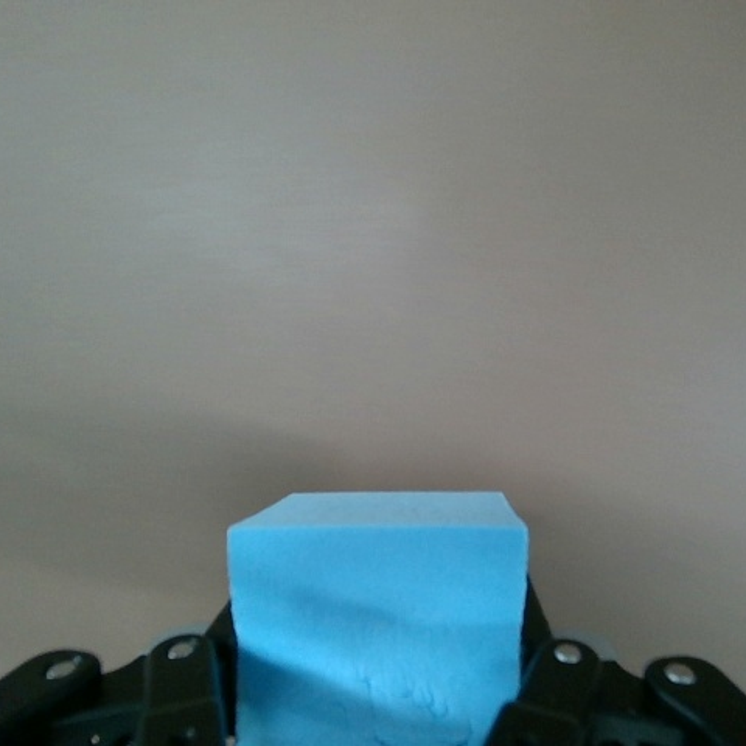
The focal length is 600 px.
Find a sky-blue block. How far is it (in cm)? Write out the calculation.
Location: (376, 599)
Endpoints: (233, 619), (521, 619)
Size in the image = 521 − 233 = 288 px
True size ≈ 5.9 cm
Distance = focal length × true size / size in the image = 600 × 5.9 / 288 = 12.3 cm
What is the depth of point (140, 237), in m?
0.23
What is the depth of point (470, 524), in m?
0.13
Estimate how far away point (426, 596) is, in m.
0.12
